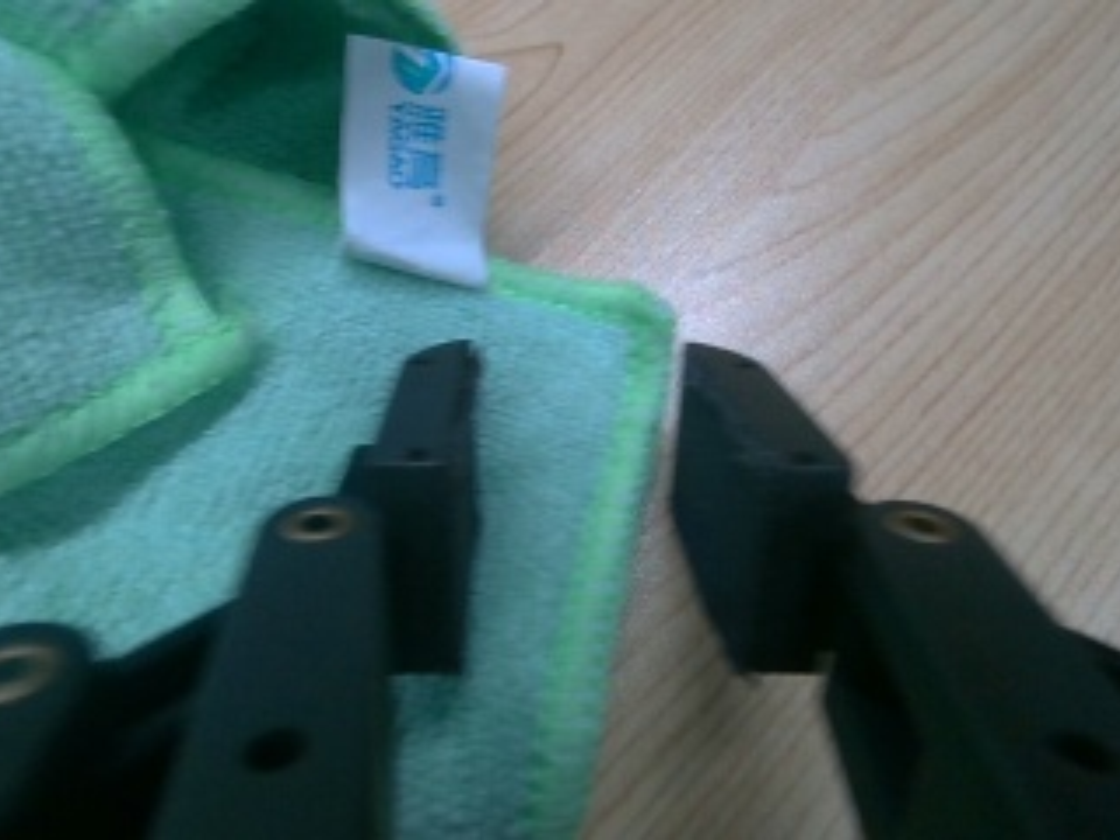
Q: The green cloth at (99, 351) would end up on which side, left or right, if the picture were turned through 180°?
A: right
Q: In a selfie-style mirrored version of this photo, is the green cloth at (99, 351) on the right side?
A: yes
